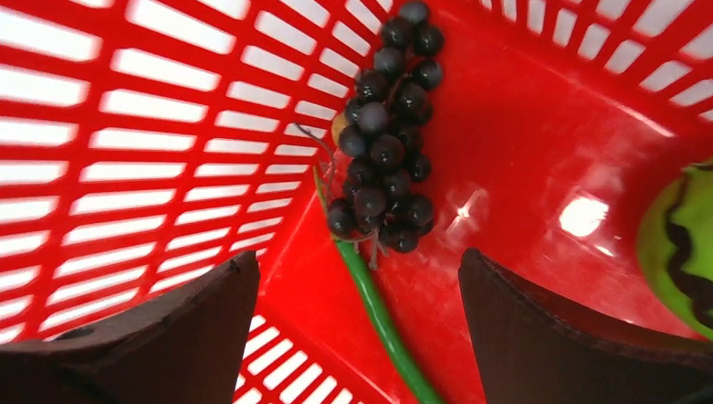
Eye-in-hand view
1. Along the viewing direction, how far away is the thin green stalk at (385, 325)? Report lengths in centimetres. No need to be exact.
26
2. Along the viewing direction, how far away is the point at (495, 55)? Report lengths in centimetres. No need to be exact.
22
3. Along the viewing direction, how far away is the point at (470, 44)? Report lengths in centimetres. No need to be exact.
23
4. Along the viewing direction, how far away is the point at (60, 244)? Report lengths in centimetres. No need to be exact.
15
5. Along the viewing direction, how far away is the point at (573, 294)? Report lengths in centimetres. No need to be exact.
22
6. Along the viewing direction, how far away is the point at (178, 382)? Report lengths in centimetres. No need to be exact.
8
